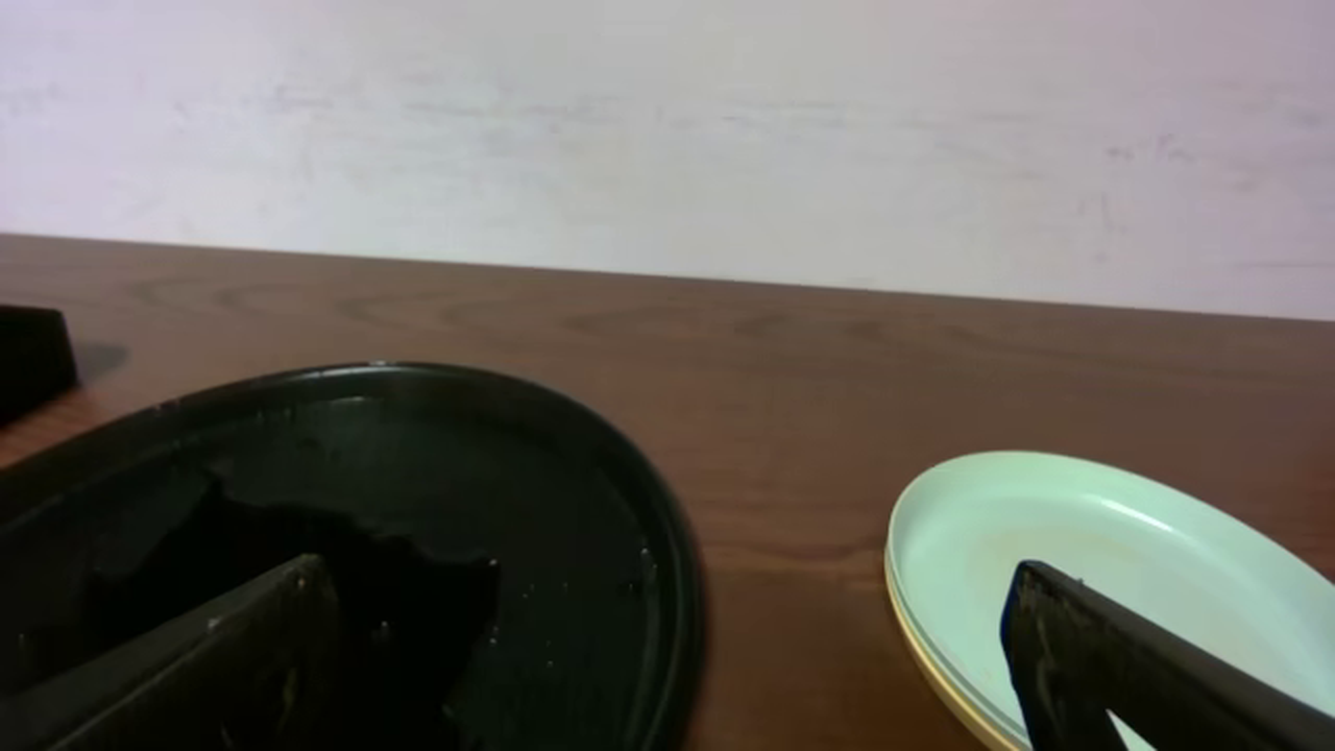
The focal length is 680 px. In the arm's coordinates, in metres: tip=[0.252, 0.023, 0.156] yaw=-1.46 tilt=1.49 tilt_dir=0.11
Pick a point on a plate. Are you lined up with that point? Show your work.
Plate: pixel (1004, 507)
Spot straight below the gripper: below the image
Gap right in the image ≈ 0.168 m
Gap up in the image ≈ 0.198 m
Image right, in the arm's axes = (cos(yaw), sin(yaw)) = (cos(-1.46), sin(-1.46)) = (0.111, -0.994)
Image up, in the arm's axes = (-sin(yaw), cos(yaw)) = (0.994, 0.111)
Move = gap right × image right + gap up × image up = 0.168 × (0.111, -0.994) + 0.198 × (0.994, 0.111) = (0.215, -0.145) m
New position = tip + move = (0.252, 0.023) + (0.215, -0.145) = (0.467, -0.122) m
Length of the move = √(0.215² + (-0.145)²) = 0.259 m
Lined up (within 0.02 m)? 0.259 ≥ 0.02, so no
